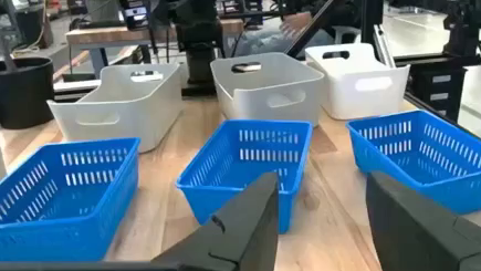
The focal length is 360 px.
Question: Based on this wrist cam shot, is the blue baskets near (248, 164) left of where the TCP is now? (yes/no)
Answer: yes

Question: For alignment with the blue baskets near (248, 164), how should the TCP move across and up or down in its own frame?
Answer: left by 2.8 in / down by 5.8 in

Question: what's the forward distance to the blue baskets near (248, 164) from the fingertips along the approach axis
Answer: around 12.6 in

